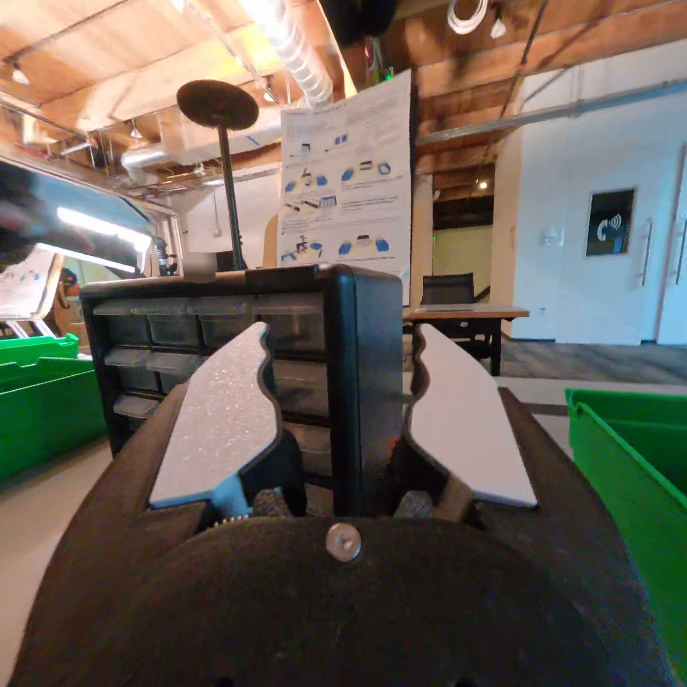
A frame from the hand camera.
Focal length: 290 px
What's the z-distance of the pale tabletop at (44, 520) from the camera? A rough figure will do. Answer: Roughly 27 centimetres from the viewpoint.
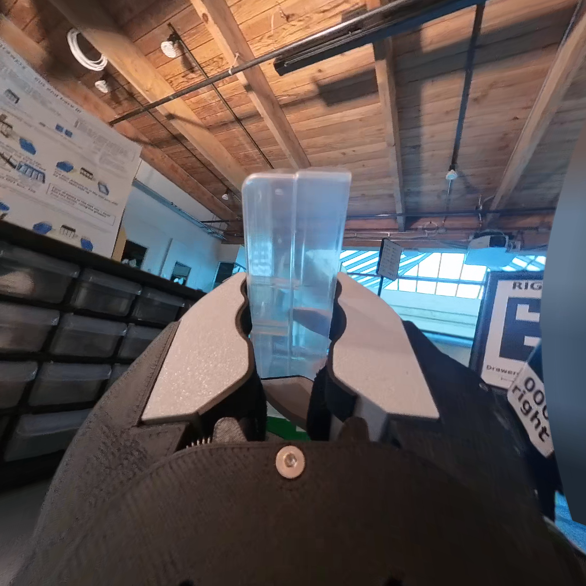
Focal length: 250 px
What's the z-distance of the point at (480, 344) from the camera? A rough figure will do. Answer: Roughly 58 centimetres from the viewpoint.
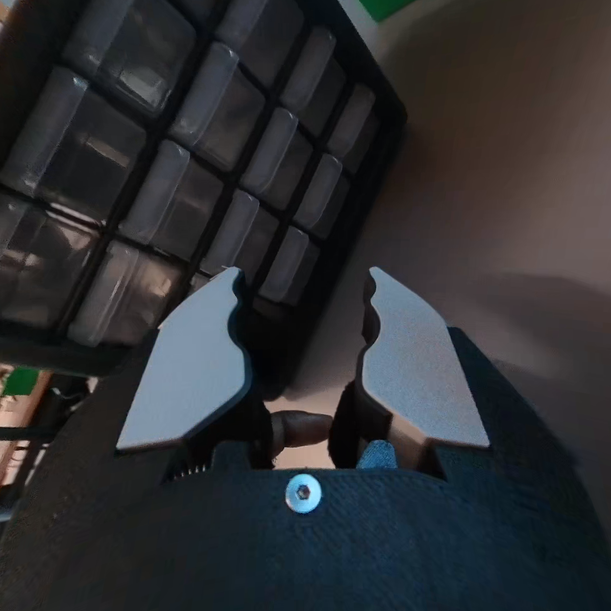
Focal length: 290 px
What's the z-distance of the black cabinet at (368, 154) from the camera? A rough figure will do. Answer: Roughly 24 centimetres from the viewpoint.
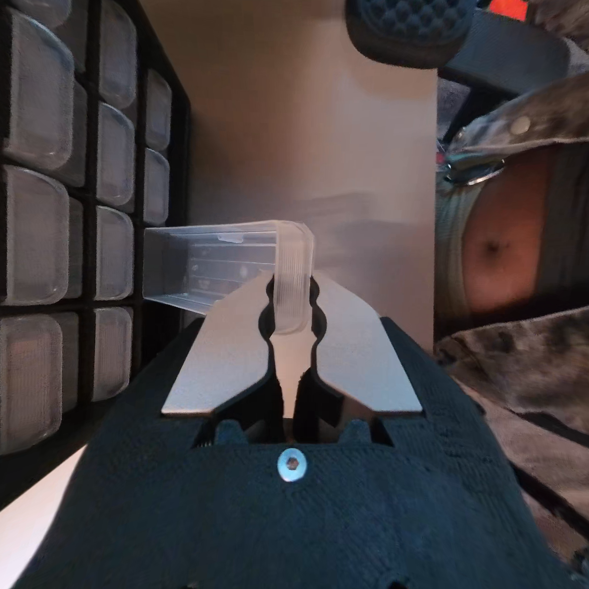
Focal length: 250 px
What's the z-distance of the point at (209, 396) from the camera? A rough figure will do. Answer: Roughly 7 centimetres from the viewpoint.
